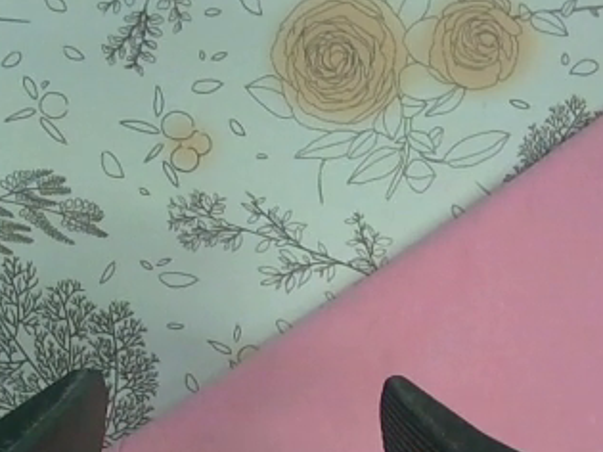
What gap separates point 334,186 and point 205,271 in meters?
0.046

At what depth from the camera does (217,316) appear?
0.733ft

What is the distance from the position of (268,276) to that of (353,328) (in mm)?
30

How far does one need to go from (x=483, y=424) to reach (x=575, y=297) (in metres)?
0.047

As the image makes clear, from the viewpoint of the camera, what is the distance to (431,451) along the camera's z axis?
10.6cm

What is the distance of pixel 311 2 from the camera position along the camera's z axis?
227mm

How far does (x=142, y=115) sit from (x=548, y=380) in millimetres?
147

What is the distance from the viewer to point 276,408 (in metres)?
0.224

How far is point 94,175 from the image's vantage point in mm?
220

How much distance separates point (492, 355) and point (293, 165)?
0.084 m

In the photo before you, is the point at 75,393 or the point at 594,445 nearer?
the point at 75,393

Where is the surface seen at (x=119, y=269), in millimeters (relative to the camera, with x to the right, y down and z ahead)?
(-54, 13, 221)

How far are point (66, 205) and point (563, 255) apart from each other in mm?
150

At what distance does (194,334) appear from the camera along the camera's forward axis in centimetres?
22.3

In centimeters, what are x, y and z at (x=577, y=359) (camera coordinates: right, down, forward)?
(8.4, 4.1, 23.4)

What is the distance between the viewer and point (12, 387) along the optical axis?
0.712 ft

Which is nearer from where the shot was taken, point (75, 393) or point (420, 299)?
point (75, 393)

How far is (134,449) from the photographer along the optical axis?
219 mm

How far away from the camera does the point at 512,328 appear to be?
23.2 centimetres

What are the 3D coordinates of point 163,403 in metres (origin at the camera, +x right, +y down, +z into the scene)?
(-0.042, 0.054, 0.222)

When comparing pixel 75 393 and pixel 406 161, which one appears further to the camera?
pixel 406 161
